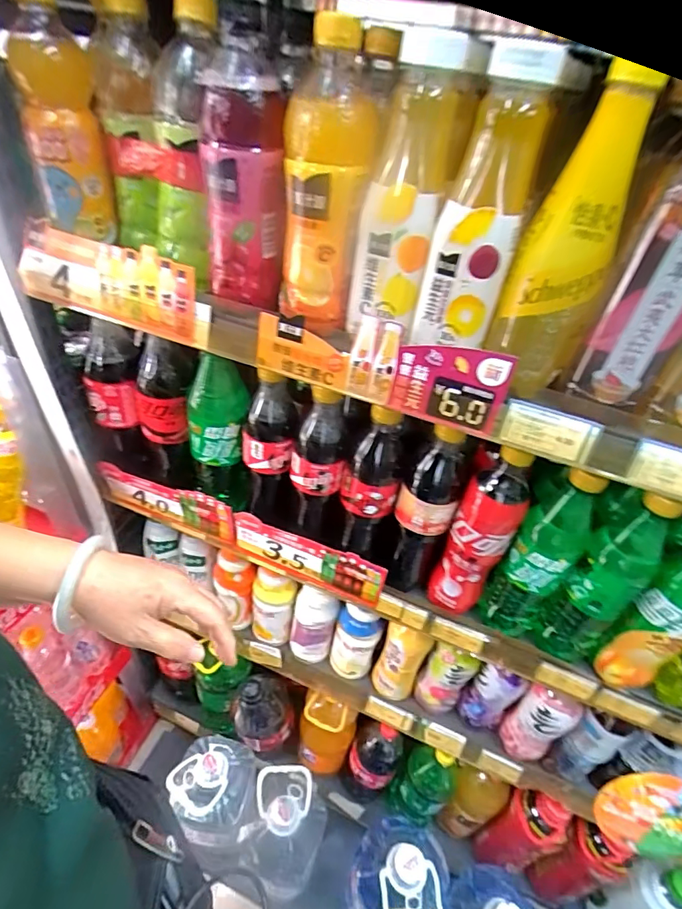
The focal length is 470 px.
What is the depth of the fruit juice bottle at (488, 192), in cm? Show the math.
Edge pixels: (548, 42), (451, 346)
True size ≈ 21.9 cm
Size in pixels = √((548 − 451)² + (346 − 42)²) = 319 px
Depth = focal length × true size / size in pixels = 470 × 21.9 / 319 = 32.3 cm
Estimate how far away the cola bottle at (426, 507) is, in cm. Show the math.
Edge pixels: (451, 428), (397, 590)
True size ≈ 18.4 cm
Size in pixels = √((451 − 397)² + (590 − 428)²) = 171 px
Depth = focal length × true size / size in pixels = 470 × 18.4 / 171 = 50.6 cm
